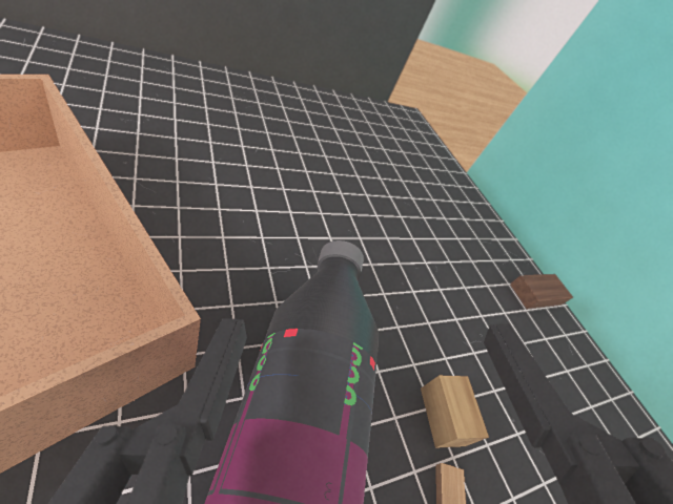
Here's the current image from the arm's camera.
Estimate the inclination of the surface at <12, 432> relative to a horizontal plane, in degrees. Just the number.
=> 90
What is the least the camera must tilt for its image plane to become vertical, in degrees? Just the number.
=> 45
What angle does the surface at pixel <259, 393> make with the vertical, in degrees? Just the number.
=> 33
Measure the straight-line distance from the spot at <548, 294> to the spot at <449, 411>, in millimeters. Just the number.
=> 185
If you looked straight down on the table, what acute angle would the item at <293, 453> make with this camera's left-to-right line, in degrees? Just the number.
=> 80
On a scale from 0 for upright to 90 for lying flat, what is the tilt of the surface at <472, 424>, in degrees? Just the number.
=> 90
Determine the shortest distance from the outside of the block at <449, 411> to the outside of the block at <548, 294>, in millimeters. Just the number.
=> 136
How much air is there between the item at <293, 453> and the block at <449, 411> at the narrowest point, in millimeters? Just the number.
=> 48
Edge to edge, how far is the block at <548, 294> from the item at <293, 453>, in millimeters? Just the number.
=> 178
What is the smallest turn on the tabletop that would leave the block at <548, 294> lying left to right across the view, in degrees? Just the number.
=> 17
